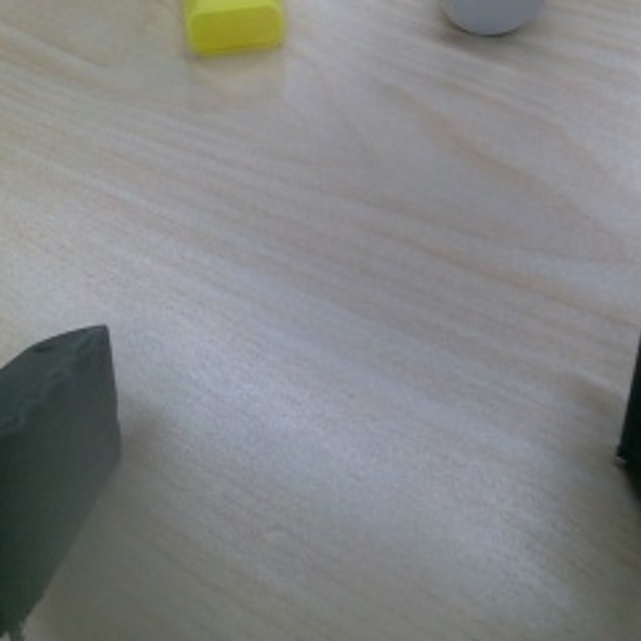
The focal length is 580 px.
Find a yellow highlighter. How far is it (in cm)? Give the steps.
Position in the image: (255, 30)
Endpoints: (188, 28), (284, 28)
Span in pixels = 284 - 188 = 96 px
Physical span ≈ 2.3 cm
Depth = focal length * physical span / span in pixels = 580 * 2.3 / 96 = 13.9 cm
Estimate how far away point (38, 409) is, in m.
0.067
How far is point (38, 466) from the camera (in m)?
0.067
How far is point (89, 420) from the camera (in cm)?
8.0
